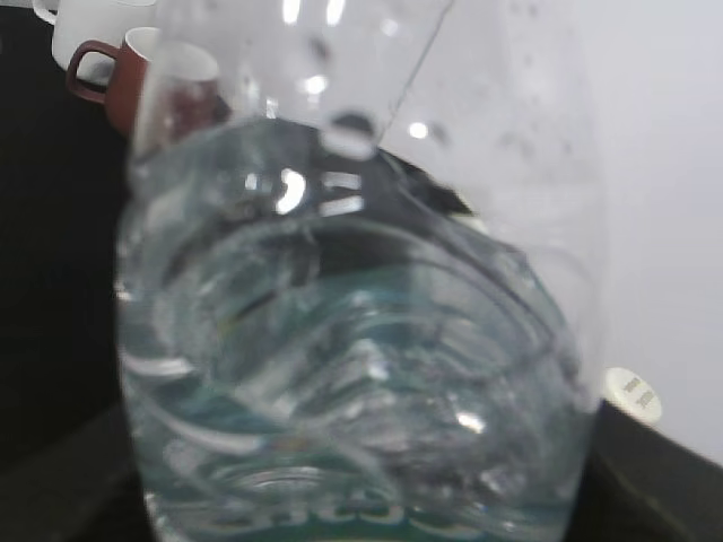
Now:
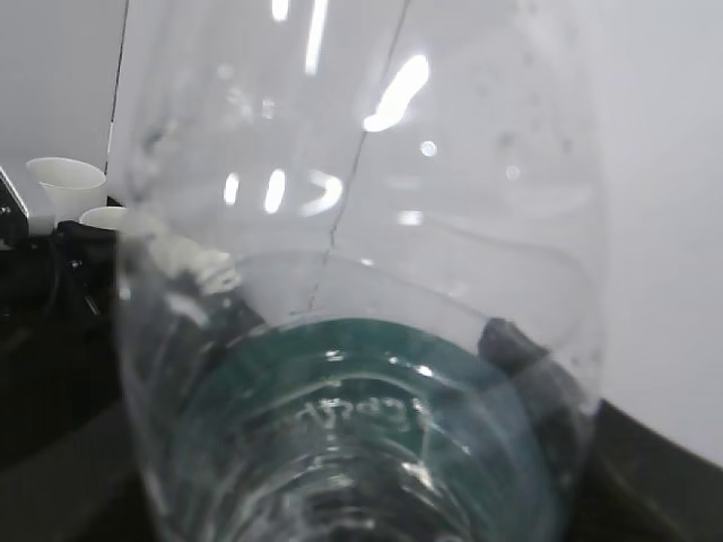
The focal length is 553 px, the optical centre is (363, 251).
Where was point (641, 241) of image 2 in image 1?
out of view
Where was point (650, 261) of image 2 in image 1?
out of view
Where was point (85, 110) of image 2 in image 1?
out of view
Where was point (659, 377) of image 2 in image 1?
out of view
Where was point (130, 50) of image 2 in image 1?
out of view
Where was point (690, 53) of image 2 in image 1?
out of view
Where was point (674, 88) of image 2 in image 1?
out of view
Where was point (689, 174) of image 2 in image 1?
out of view
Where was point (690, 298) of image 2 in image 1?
out of view
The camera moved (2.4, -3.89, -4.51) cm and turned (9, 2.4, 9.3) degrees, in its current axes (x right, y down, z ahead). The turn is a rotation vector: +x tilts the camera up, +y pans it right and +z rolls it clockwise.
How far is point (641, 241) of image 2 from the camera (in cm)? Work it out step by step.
In image 1: out of view, so can't triangulate
Estimated depth: about 39.3 cm
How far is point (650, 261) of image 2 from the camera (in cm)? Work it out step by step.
In image 1: out of view, so can't triangulate
Estimated depth: about 39.3 cm
